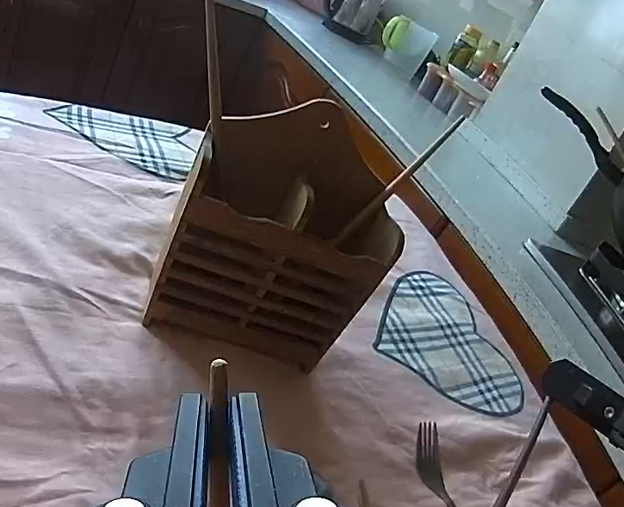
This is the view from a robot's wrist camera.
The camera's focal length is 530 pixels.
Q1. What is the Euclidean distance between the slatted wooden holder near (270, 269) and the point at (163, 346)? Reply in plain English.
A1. The point at (163, 346) lies at a distance from the slatted wooden holder near (270, 269) of about 96 millimetres.

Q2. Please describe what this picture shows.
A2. The picture shows a gripper holding a thin wooden stick above a cloth-covered table, with a wooden holder containing two sticks and a fork nearby, and a kitchen counter in the background.

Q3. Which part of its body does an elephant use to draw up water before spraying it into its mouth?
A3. An elephant uses its trunk to draw up water.

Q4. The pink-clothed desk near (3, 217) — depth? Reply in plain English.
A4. Judging by eye, the pink-clothed desk near (3, 217) is 376 millimetres from the camera.

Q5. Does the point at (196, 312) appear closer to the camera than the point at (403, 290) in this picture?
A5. Yep

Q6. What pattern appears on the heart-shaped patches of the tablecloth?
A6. A plaid pattern

